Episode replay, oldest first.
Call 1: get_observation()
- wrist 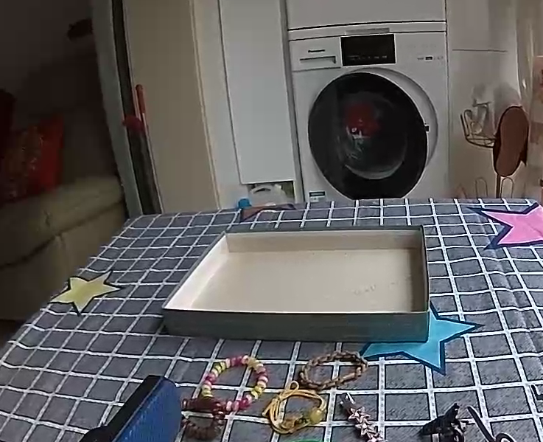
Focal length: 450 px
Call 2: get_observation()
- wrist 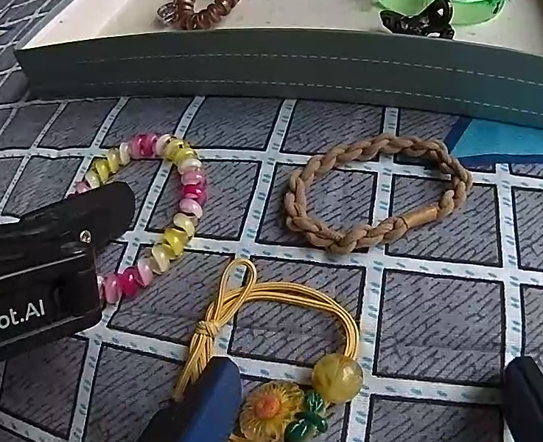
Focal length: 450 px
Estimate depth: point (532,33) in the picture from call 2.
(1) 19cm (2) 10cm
(1) 19cm
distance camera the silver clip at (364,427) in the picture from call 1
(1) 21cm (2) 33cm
(2) 33cm
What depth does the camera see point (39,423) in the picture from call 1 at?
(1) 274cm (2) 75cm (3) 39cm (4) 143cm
(3) 39cm
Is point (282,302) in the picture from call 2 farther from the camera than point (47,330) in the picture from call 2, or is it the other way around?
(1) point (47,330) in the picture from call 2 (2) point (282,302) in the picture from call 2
(2) point (282,302) in the picture from call 2
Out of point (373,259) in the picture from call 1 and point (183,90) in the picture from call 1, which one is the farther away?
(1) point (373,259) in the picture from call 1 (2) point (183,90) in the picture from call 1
(2) point (183,90) in the picture from call 1
